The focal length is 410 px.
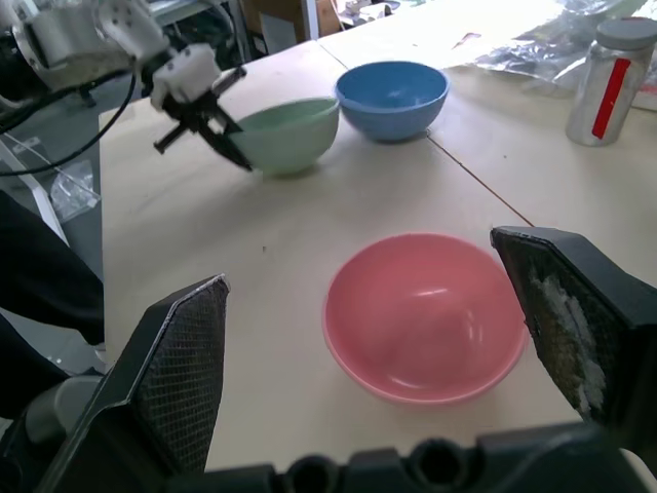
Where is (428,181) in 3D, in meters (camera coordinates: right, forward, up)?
(0.109, 0.419, 0.068)

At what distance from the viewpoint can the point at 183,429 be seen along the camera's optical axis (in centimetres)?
7.0

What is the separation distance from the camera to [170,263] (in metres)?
0.38

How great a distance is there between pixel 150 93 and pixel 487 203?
34.0 centimetres

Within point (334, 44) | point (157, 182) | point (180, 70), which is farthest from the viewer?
point (334, 44)

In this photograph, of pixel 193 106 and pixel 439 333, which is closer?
pixel 439 333

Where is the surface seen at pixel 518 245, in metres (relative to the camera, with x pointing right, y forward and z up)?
(0.043, 0.088, 0.000)

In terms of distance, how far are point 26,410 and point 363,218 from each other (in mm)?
404

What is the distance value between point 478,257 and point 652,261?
0.16 meters

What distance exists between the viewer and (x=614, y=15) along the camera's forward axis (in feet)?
1.47

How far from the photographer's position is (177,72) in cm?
35.8

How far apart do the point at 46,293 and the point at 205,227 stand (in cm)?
72.4

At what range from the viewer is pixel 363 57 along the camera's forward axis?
646 millimetres

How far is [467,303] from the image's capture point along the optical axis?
293 mm

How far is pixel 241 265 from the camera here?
0.37m

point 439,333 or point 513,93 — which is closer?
point 439,333

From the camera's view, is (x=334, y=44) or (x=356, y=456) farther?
(x=334, y=44)

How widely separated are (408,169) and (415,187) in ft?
0.10

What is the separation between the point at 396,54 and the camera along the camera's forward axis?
24.95 inches

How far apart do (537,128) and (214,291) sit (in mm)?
471

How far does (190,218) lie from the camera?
1.372ft

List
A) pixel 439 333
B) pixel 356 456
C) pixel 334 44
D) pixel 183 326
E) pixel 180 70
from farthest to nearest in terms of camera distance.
pixel 334 44 > pixel 180 70 > pixel 439 333 > pixel 183 326 > pixel 356 456

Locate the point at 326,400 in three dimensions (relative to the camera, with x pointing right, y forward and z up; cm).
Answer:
(0.2, 26.9, -10.2)
